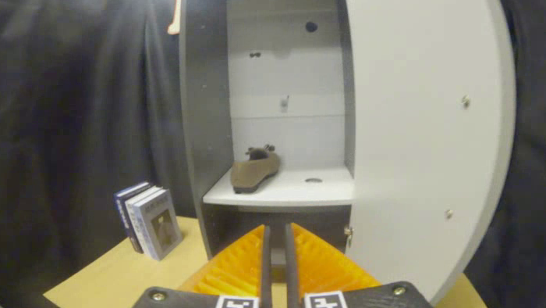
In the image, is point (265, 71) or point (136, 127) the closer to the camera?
point (265, 71)

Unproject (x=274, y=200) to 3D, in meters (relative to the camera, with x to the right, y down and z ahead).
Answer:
(0.002, 0.114, 0.537)

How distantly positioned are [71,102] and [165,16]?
23.24 inches

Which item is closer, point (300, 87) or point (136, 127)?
point (300, 87)

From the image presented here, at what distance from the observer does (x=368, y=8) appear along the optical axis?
30.0 centimetres

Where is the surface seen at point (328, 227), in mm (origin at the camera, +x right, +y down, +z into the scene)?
(167, 261, 739)

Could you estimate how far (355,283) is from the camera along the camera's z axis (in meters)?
0.088

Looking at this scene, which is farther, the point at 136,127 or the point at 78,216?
the point at 136,127

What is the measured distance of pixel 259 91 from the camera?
75.0cm

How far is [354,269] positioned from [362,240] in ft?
1.242

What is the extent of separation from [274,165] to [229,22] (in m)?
0.529

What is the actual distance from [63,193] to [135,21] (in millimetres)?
872

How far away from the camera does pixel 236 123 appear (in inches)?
30.94

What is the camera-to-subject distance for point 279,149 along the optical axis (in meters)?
0.791

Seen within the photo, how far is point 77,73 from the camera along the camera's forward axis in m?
0.662

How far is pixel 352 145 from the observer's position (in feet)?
2.035

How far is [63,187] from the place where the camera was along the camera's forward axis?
0.634 m
